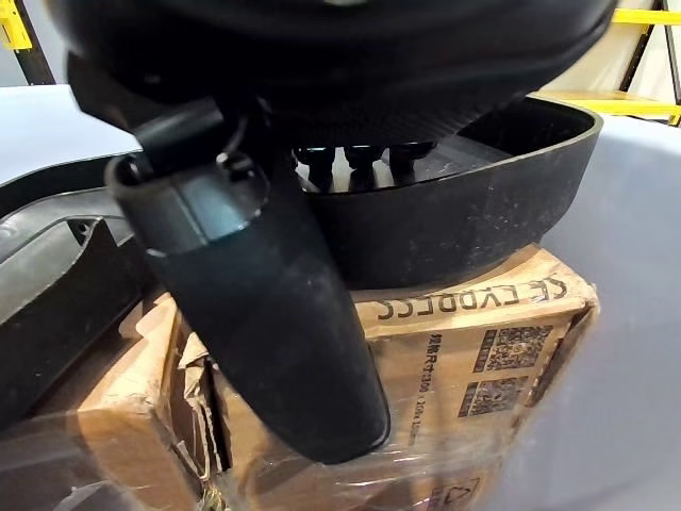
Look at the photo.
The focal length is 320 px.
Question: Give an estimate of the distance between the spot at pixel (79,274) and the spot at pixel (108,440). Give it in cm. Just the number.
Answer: 5.6

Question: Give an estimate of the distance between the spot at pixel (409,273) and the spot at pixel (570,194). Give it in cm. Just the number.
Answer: 6.2

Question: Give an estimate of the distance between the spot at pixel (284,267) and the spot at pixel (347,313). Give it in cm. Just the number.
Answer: 2.4

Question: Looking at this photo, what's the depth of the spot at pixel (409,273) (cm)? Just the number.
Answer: 9.3

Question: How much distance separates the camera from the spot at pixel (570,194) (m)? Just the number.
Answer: 0.105

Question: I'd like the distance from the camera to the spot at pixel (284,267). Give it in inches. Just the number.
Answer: 2.5

